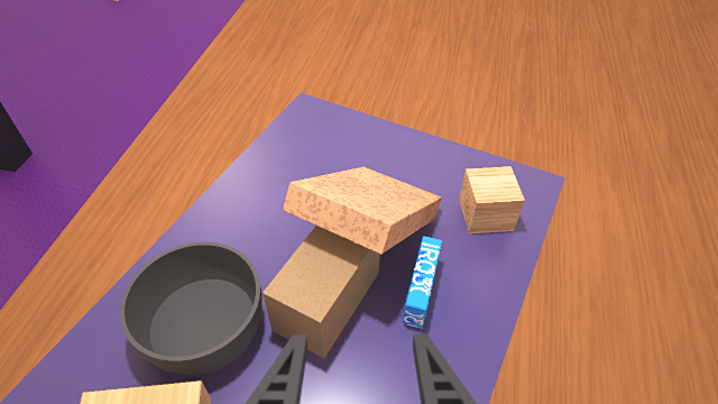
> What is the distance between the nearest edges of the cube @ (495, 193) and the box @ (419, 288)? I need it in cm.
3.6 centimetres
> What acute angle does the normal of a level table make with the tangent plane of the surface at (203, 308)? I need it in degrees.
90 degrees
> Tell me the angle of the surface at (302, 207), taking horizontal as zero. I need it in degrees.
55 degrees
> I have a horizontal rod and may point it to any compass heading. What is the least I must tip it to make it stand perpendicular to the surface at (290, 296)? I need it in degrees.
90 degrees
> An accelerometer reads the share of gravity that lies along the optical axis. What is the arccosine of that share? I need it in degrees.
42 degrees
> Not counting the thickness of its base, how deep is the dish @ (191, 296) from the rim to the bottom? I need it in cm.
3.2 centimetres
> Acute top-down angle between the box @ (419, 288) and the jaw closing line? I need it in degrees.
74 degrees
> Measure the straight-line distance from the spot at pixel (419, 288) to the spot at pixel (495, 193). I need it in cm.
9.6 centimetres
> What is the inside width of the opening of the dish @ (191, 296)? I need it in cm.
7.8 centimetres
